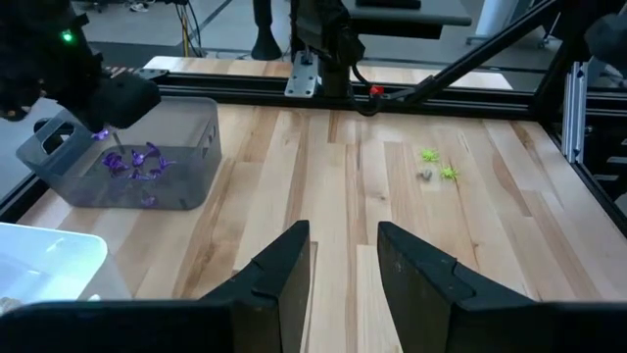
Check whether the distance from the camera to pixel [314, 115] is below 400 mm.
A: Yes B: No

B: No

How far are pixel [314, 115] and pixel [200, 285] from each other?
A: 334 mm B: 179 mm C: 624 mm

A: 334 mm

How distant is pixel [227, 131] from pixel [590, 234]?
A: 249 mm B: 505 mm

B: 505 mm

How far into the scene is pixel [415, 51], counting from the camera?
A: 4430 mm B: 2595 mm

B: 2595 mm

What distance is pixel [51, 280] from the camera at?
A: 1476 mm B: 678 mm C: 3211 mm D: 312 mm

D: 312 mm

